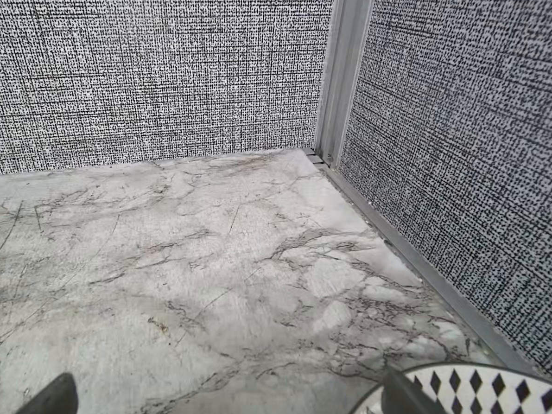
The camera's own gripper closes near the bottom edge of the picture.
(1) Moving forward 20 mm along where it's aimed, does the hand stay short of the diamond-patterned plate at (548, 407)?
[A] Yes
[B] No
Solution: A
(2) In this wrist-cam shot, is the diamond-patterned plate at (548, 407) on the left or the right side of the fingers?
[A] right
[B] left
Solution: A
(3) Tell me whether the hand should shift up or down, as the wrist camera sees it, to point at the diamond-patterned plate at (548, 407).
[A] down
[B] up
Solution: A
